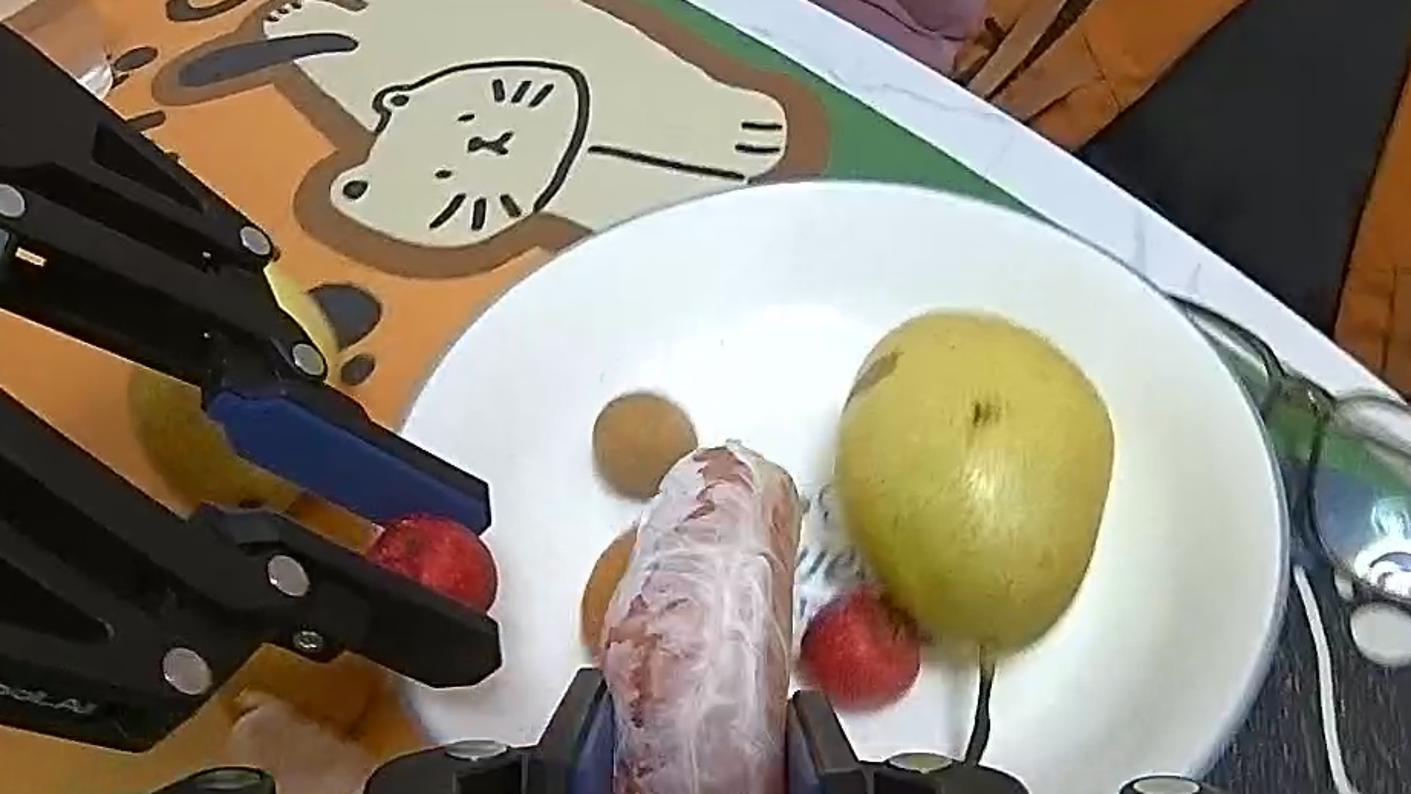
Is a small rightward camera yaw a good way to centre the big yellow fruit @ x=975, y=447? yes
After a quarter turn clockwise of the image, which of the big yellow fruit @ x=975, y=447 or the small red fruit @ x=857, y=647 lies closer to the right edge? the big yellow fruit
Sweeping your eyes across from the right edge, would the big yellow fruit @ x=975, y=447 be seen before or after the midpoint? before
